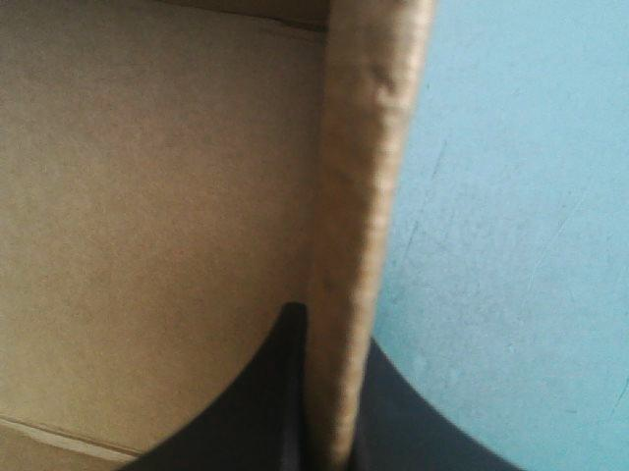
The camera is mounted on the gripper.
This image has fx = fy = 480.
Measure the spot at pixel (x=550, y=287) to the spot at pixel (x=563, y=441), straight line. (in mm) 87 mm
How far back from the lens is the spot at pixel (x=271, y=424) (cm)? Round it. 7 cm
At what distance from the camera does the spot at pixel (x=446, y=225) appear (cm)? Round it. 30 cm
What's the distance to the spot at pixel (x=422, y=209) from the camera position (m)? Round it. 0.30 m
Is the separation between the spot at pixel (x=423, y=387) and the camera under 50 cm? yes
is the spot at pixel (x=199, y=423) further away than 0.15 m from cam no
